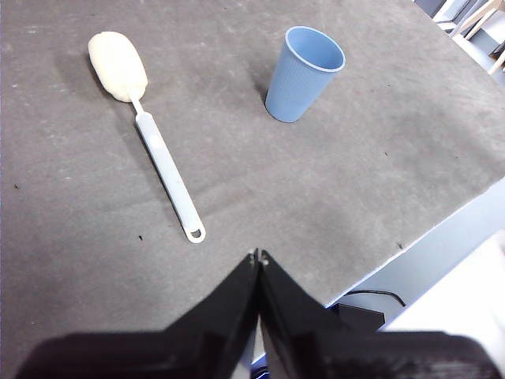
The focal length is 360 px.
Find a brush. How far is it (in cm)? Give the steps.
Location: (158, 150)
Edges: (101, 32), (204, 237)
Size in the image = sqrt((204 - 101)**2 + (237 - 32)**2) = 229 px
Physical size ~ 25.5 cm
Distance from the camera = focal length * physical size / size in the image = 360 * 25.5 / 229 = 40.1 cm
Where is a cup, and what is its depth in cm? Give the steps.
Location: (303, 73)
Edges: (275, 67), (327, 84)
Size in the image = sqrt((327 - 275)**2 + (84 - 67)**2) = 55 px
Physical size ~ 7.1 cm
Distance from the camera = focal length * physical size / size in the image = 360 * 7.1 / 55 = 46.5 cm
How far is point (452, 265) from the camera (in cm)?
47.9
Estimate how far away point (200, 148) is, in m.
0.441
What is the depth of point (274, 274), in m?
0.110
